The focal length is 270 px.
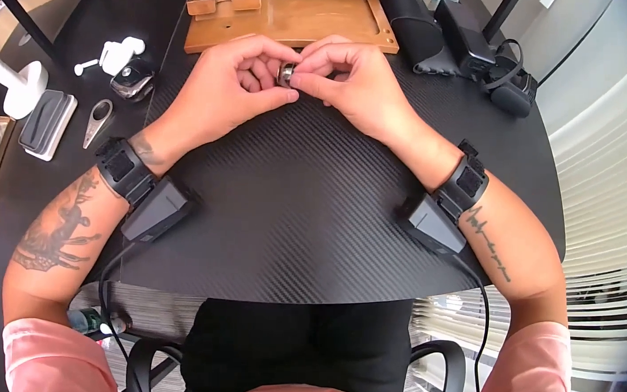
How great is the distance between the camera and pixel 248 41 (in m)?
0.20

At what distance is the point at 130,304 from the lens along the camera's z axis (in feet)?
2.86

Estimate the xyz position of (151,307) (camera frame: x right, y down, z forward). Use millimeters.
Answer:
(-627, 465, 892)

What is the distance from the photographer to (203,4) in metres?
0.25

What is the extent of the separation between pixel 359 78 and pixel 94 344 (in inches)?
13.99

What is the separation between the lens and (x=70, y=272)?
0.17 metres

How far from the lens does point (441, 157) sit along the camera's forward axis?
0.727 feet

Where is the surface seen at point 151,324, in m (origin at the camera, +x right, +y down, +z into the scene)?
(-0.595, 0.513, 0.833)

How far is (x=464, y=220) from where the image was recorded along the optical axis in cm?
23.5

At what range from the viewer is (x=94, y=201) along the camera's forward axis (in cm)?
18.0

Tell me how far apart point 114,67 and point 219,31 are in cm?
15.1

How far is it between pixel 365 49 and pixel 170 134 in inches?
7.23

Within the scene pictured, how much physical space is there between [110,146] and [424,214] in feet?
0.92

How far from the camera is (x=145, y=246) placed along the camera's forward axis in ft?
0.79

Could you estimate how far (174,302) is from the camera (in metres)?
0.93

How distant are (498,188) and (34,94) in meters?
0.59

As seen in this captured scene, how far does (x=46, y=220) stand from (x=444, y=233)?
0.36 meters

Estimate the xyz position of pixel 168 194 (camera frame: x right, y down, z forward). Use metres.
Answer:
(-0.119, 0.000, 0.202)
